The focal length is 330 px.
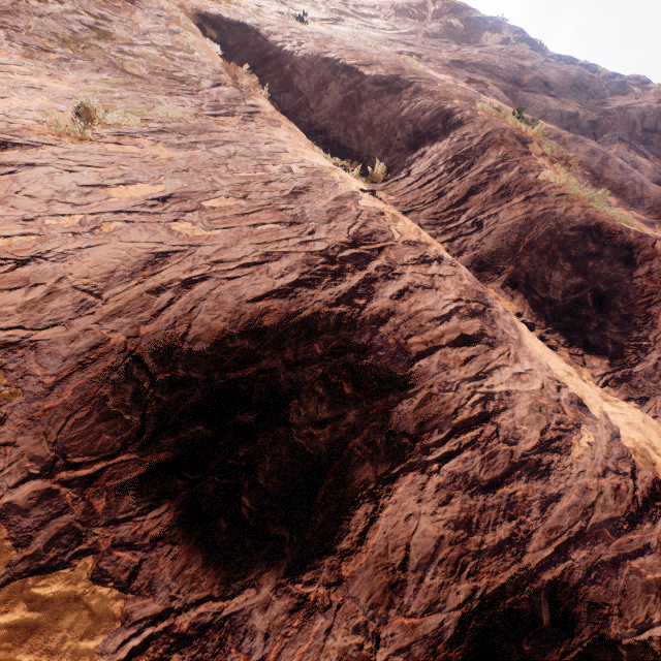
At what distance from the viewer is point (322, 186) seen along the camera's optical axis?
5.67 meters

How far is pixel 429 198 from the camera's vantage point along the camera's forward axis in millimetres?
8773

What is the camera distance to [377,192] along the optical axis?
919 centimetres

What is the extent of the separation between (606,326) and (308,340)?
6.85 meters

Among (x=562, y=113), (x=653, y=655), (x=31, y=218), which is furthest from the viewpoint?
(x=562, y=113)

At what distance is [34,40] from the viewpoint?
6941 mm

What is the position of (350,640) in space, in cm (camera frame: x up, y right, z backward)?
(-257, 17, -274)

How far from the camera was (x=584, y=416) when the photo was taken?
11.4ft

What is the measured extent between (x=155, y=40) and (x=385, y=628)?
12953 mm

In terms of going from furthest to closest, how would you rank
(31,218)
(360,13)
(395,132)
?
1. (360,13)
2. (395,132)
3. (31,218)

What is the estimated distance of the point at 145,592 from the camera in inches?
105

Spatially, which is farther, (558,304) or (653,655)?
(558,304)

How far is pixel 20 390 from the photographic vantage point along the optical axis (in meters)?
2.91

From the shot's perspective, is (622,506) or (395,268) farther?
(395,268)

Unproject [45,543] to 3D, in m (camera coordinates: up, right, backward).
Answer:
(-1.66, -2.21, -2.57)

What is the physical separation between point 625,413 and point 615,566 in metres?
1.75

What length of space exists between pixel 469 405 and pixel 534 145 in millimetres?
10558

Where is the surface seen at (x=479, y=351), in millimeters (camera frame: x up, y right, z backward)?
(-242, 1704, -3773)

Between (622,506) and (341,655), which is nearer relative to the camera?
(341,655)

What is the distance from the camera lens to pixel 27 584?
242 cm

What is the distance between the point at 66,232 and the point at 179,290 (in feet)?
5.19

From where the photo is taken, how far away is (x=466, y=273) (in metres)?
4.83

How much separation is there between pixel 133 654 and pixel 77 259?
3.69m
